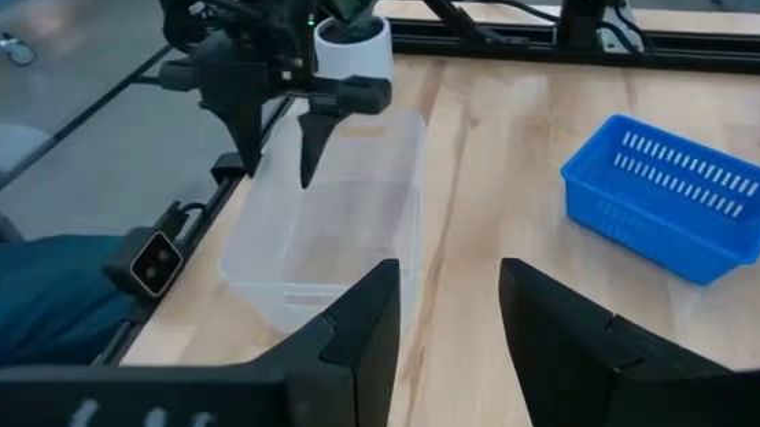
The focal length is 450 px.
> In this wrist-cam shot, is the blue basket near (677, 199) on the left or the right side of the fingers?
Right.
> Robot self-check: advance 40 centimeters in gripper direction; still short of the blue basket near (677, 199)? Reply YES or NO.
NO.
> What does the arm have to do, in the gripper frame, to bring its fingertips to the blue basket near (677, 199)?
Right by 24.7 centimeters, down by 9.2 centimeters, forward by 29.9 centimeters.
